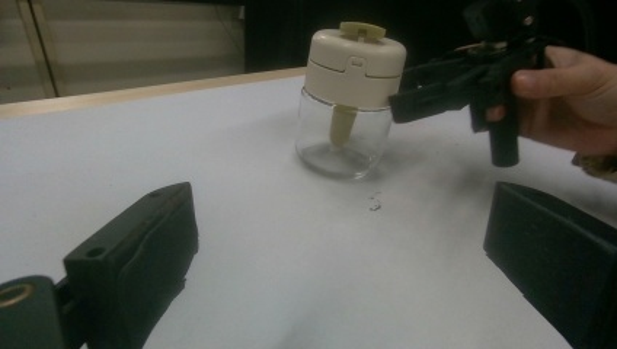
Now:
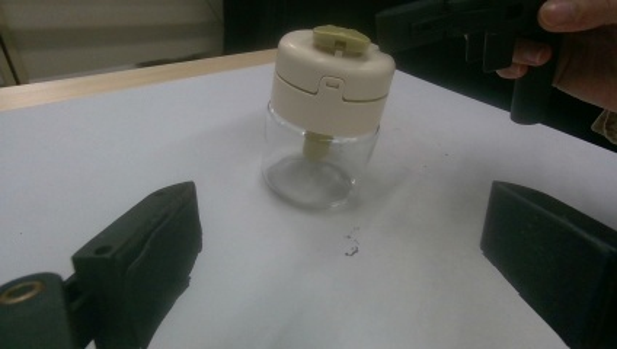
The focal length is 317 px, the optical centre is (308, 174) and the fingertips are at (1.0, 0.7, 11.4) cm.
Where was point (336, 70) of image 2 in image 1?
[360, 52]
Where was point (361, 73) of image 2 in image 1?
[379, 54]
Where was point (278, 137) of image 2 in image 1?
[311, 115]
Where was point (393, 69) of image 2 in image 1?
[404, 55]
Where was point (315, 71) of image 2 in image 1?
[342, 53]
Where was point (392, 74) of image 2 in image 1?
[403, 59]
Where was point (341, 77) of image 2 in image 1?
[364, 56]
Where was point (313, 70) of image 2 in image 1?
[341, 52]
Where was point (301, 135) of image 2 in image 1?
[331, 109]
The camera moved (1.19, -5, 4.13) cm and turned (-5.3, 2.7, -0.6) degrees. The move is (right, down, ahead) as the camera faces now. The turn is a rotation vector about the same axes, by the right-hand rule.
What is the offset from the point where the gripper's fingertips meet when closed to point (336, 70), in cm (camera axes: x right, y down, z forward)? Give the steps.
In image 1: (360, 52)
Lens distortion: small
Without the rotation = (360, 52) rotated by (5.3, -2.7, 0.6) degrees = (348, 18)
Parallax in y = 18 - 70 = -52 px
Pixels from centre = 18 - 174 = -156 px
Depth = (focal length * move down - pixels from centre * move ahead) / parallax = (317 * (-5) - (-156) * 4.13) / (-52) = (-1585 - (-644.28)) / (-52) = -940.72 / (-52) = 18.1 cm
Right of the camera = (x - centre x) * depth / focal length = (336 - 308) * 18.1 / 317 = 1.6 cm
Down from the camera = (y - centre y) * depth / focal length = (70 - 174) * 18.1 / 317 = -5.9 cm
From the fingertips = (right, down, depth) - fingertips = (1.6, -5.9, 18.1) - (1.0, 0.7, 11.4) = (0.6, -6.6, 6.7) cm
Between the fingers? no
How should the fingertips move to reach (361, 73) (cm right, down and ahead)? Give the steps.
In image 1: (379, 54)
Lens distortion: small
Without the rotation = (379, 54) rotated by (5.3, -2.7, 0.6) degrees = (367, 21)
Parallax in y = 21 - 73 = -52 px
Pixels from centre = 21 - 174 = -153 px
Depth = (focal length * move down - pixels from centre * move ahead) / parallax = (317 * (-5) - (-153) * 4.13) / (-52) = (-1585 - (-631.89)) / (-52) = -953.11 / (-52) = 18.3 cm
Right of the camera = (x - centre x) * depth / focal length = (361 - 308) * 18.3 / 317 = 3.1 cm
Down from the camera = (y - centre y) * depth / focal length = (73 - 174) * 18.3 / 317 = -5.8 cm
From the fingertips = (right, down, depth) - fingertips = (3.1, -5.8, 18.3) - (1.0, 0.7, 11.4) = (2.1, -6.5, 6.9) cm
Between the fingers? no
